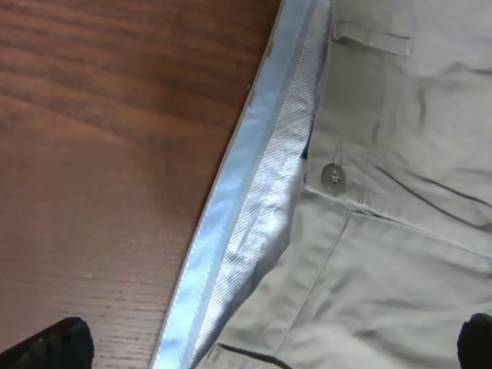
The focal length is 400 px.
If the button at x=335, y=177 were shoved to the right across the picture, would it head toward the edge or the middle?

The edge.

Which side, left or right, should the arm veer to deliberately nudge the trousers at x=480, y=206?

Right.

